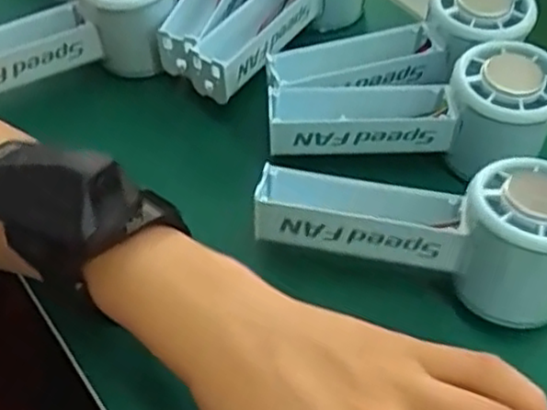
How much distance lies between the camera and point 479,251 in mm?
304

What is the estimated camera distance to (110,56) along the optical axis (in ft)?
1.39

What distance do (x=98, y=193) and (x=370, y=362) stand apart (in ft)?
0.36

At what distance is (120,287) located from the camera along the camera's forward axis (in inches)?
10.72

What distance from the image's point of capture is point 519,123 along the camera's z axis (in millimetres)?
341

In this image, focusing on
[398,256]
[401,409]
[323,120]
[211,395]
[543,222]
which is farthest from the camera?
[323,120]

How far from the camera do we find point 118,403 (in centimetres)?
31.0

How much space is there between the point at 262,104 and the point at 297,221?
0.10m

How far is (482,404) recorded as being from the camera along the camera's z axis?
0.22 meters

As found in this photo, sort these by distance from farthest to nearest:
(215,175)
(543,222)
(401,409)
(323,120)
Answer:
(215,175), (323,120), (543,222), (401,409)

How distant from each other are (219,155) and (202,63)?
54 mm

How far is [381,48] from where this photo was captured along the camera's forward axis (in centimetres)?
40.1

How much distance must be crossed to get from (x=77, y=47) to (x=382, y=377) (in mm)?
280

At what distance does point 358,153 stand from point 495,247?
0.10m

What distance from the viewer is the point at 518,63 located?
1.179ft

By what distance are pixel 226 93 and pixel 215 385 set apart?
0.647ft

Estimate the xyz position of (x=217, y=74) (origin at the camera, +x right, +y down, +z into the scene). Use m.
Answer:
(-0.031, -0.073, 0.389)

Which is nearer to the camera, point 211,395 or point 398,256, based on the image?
point 211,395

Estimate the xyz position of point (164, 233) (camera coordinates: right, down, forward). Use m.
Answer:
(-0.045, 0.012, 0.287)

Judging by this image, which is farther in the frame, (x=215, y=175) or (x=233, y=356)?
(x=215, y=175)

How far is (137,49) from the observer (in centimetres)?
42.0

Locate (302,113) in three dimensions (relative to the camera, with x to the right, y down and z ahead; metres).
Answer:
(0.015, -0.047, 0.362)
